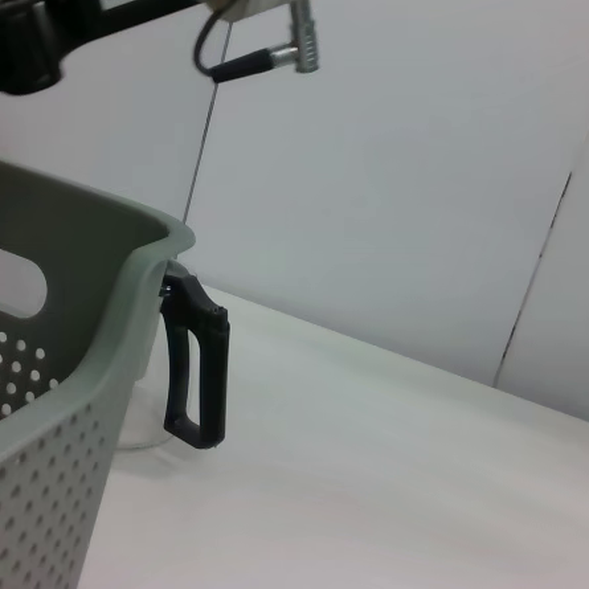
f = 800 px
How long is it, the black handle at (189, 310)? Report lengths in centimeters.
I'd guess 10.7 cm.
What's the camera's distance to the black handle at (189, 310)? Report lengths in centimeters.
Depth: 49.2 cm.
